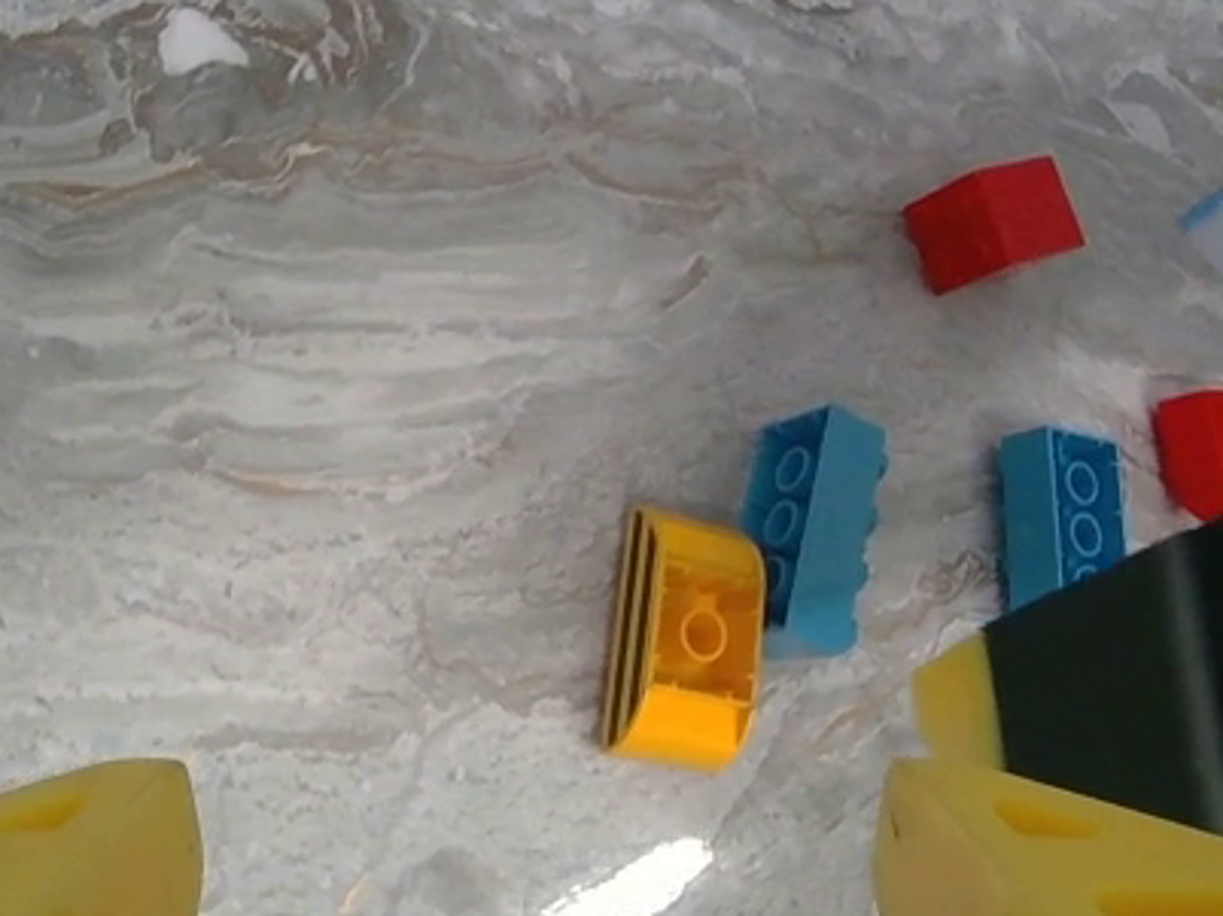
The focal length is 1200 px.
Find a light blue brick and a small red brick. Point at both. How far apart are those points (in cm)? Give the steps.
Light blue brick: pixel (1057, 473), depth ≈ 36.6 cm
Small red brick: pixel (996, 220), depth ≈ 36.3 cm
Gap across the image ≈ 8.0 cm
Depth gap = 36.6 - 36.3 = 0.3 cm
Straight-line distance = √(gap across the image² + depth gap²) = √(8.0² + 0.3²) = 8.0 cm
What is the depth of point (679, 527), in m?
0.302
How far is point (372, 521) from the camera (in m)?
0.287
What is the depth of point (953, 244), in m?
0.377
